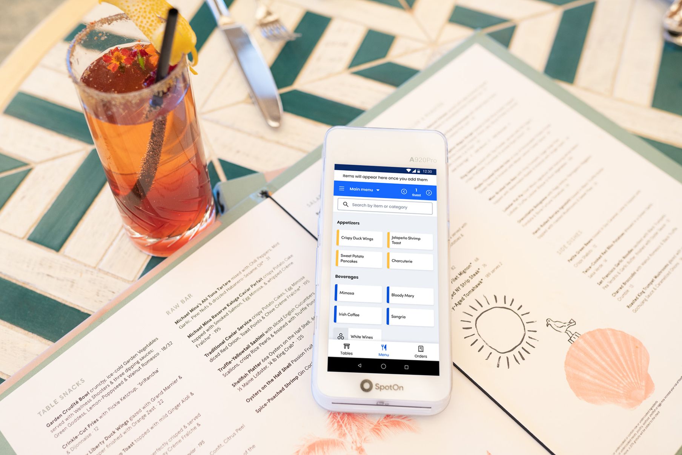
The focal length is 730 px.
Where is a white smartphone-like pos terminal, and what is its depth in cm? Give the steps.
Location: (382, 273)
Endpoints: (382, 412), (384, 128)
Apparent size = sqrt((384 - 382)^2 + (412 - 128)^2) = 284 px
True size ≈ 15.6 cm
Distance = focal length * true size / apparent size = 730 * 15.6 / 284 = 40.1 cm
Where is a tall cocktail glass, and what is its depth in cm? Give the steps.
Location: (144, 134)
Endpoints: (101, 20), (182, 242)
Apparent size = sqrt((182 - 101)^2 + (242 - 20)^2) = 236 px
True size ≈ 12.6 cm
Distance = focal length * true size / apparent size = 730 * 12.6 / 236 = 39.0 cm
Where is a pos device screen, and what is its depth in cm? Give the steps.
Location: (383, 271)
Endpoints: (383, 167), (384, 372)
Apparent size = sqrt((384 - 383)^2 + (372 - 167)^2) = 205 px
True size ≈ 11.4 cm
Distance = focal length * true size / apparent size = 730 * 11.4 / 205 = 40.6 cm
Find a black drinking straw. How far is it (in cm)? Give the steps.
Location: (154, 107)
Endpoints: (141, 200), (172, 8)
Apparent size = sqrt((172 - 141)^2 + (200 - 8)^2) = 194 px
True size ≈ 10.3 cm
Distance = focal length * true size / apparent size = 730 * 10.3 / 194 = 38.8 cm
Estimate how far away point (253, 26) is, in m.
0.549
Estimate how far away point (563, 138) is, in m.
0.485
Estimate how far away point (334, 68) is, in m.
0.533
